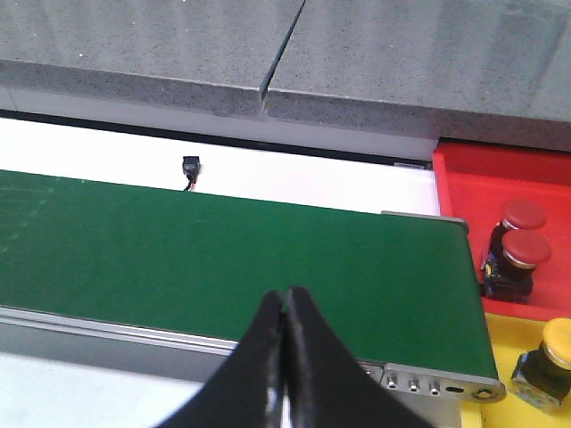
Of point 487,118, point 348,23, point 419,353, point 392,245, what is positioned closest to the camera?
point 419,353

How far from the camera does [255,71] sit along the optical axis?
556 mm

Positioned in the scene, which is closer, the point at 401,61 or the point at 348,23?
the point at 401,61

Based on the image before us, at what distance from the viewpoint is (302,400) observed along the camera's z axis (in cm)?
7.0

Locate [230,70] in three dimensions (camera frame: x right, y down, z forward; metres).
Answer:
(-0.065, -0.167, 0.554)

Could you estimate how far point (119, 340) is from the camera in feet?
1.074

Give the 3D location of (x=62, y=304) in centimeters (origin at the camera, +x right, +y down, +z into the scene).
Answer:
(-16.3, 7.5, 32.9)

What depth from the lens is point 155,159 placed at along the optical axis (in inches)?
22.58

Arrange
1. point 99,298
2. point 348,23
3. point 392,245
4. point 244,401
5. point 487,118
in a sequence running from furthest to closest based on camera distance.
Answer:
point 348,23 → point 487,118 → point 392,245 → point 99,298 → point 244,401

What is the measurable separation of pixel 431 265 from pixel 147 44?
18.72 inches

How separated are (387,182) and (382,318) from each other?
25.6 centimetres

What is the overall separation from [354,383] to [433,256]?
12.67 inches

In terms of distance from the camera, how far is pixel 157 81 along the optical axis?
542mm

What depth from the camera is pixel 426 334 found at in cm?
31.7

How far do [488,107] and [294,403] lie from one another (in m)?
0.499

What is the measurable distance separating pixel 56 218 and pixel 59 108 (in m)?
0.286

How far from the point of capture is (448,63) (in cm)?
58.8

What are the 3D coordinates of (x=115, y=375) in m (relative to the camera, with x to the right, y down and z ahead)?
(-0.137, 0.141, 0.362)

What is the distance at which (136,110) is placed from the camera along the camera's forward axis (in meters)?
0.593

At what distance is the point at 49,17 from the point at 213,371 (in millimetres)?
605

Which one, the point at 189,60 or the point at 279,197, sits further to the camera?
the point at 189,60

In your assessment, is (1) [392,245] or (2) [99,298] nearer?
(2) [99,298]

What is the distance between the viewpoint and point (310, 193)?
1.743 ft
